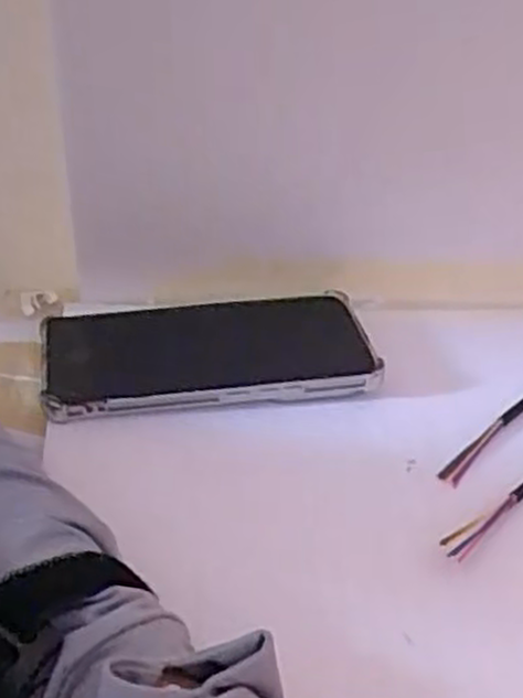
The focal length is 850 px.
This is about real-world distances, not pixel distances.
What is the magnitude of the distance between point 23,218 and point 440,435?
0.263m

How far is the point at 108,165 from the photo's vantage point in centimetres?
45.5

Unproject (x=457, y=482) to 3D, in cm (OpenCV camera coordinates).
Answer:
(8.6, 5.9, 38.1)

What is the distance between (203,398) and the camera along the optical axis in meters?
0.400

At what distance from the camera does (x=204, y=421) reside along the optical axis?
15.81 inches

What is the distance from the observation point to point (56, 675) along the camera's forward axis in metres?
0.229

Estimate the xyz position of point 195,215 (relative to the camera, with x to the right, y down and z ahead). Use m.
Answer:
(-0.037, -0.075, 0.478)

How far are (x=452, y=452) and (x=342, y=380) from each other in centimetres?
6.1

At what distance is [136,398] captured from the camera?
1.291 feet

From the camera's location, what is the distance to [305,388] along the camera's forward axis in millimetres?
409

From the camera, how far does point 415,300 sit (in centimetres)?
48.0

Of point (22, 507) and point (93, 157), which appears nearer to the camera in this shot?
point (22, 507)

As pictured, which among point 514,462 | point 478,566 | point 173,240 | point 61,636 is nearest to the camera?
point 61,636

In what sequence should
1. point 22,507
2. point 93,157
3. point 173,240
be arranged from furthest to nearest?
point 173,240 > point 93,157 > point 22,507

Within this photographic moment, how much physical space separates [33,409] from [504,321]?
0.260 m

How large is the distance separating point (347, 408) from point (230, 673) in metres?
0.203

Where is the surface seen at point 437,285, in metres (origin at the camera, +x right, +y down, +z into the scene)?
(0.096, -0.035, 0.473)

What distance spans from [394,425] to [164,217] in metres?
0.178

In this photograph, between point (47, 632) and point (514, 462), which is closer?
point (47, 632)

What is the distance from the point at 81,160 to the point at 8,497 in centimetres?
22.6

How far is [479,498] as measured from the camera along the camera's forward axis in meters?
0.376

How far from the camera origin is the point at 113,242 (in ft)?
1.640

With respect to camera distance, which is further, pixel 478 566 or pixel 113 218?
pixel 113 218
